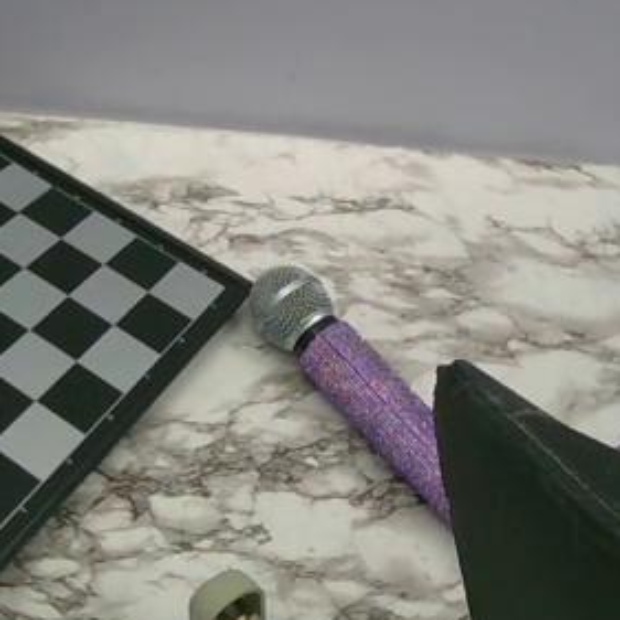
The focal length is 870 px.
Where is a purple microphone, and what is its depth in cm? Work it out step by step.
Location: (294, 316)
Endpoints: (340, 411), (387, 365)
Span in pixels = √((387 - 340)² + (411 - 365)²) = 66 px
Real span ≈ 4.0 cm
Depth = focal length × real span / span in pixels = 870 × 4.0 / 66 = 52.7 cm
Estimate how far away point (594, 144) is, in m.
0.770
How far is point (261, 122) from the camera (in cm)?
71.9
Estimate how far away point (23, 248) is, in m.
0.557
